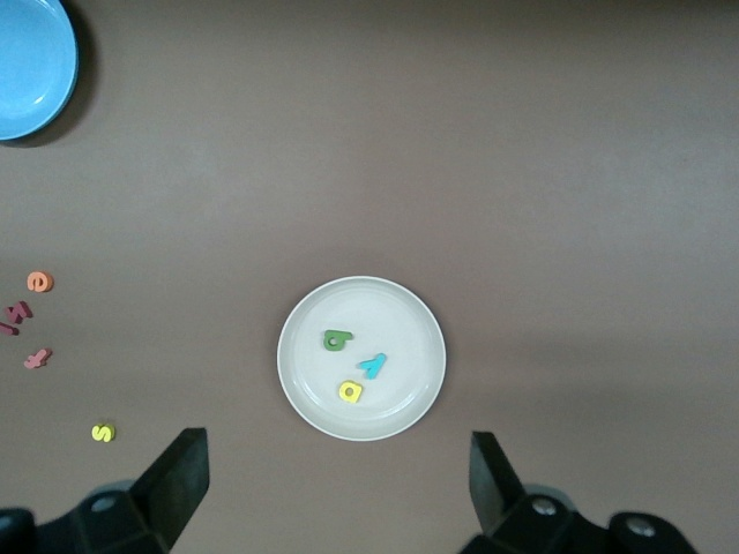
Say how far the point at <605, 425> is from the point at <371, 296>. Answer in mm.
331
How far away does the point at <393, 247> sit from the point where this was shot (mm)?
537
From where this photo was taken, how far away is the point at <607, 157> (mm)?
520
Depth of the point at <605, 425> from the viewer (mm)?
547
